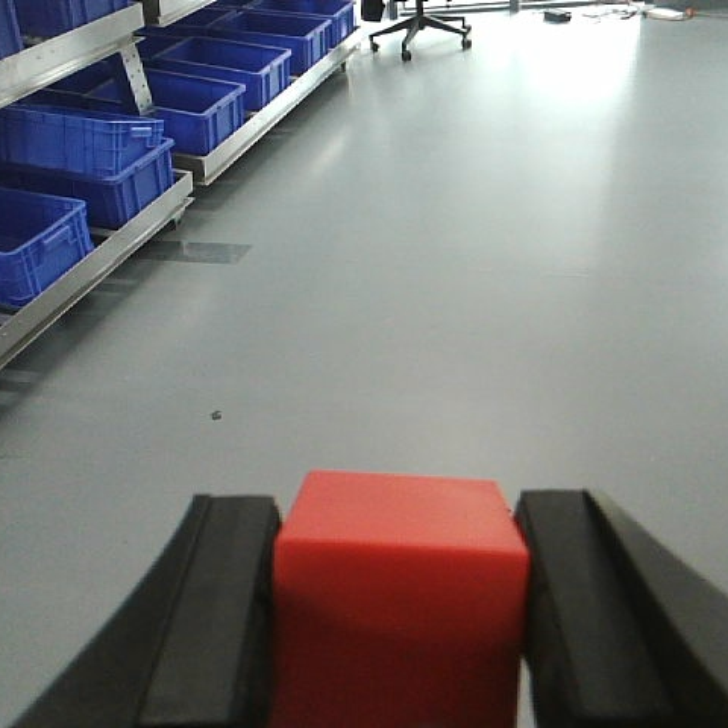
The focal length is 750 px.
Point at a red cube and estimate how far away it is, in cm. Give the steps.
Position in the image: (396, 599)
Edges: (274, 599), (524, 603)
Apparent size = √((524 − 274)² + (603 − 599)²) = 250 px
Physical size ≈ 3.4 cm
Depth = focal length × physical size / apparent size = 750 × 3.4 / 250 = 10.2 cm
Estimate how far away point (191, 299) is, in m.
2.284
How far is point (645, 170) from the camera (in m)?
2.594
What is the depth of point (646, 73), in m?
3.431
